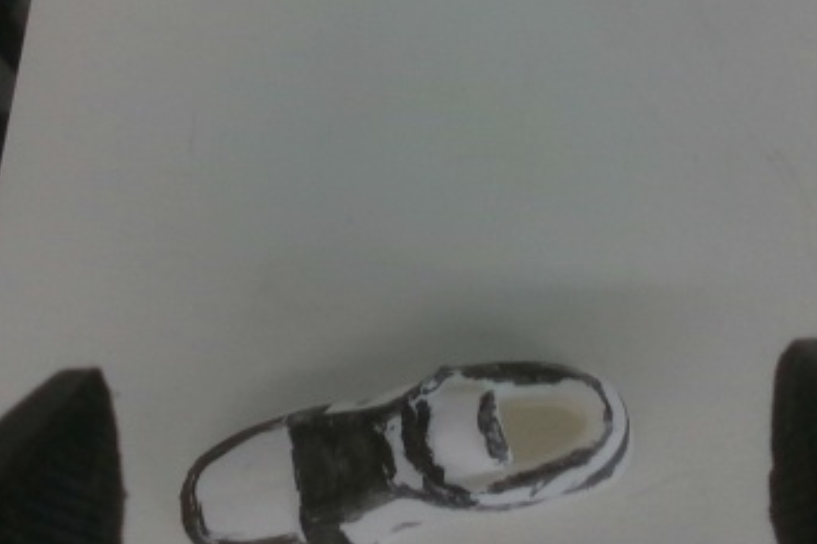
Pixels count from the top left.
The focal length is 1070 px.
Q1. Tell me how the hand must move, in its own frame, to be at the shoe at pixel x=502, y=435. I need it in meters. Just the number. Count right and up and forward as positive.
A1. (0.024, -0.140, 0.196)

